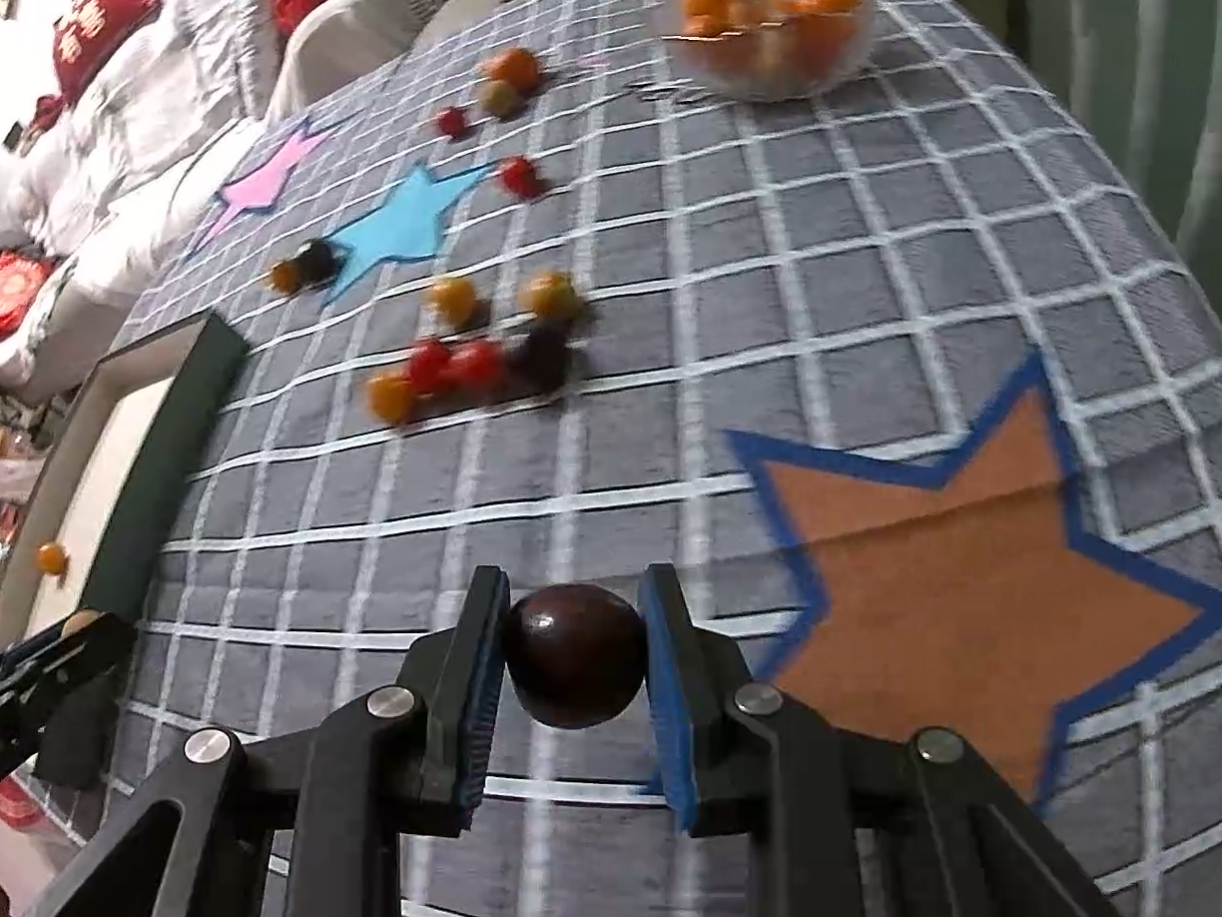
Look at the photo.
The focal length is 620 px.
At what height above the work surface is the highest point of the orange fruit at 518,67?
Its top is 2.8 cm up.
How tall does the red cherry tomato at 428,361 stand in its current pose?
It stands 1.8 cm high.
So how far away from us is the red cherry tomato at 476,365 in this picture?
Its depth is about 22.1 cm.
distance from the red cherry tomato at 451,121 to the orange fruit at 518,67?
approx 5.9 cm
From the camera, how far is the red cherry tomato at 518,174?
Its depth is about 28.8 cm.
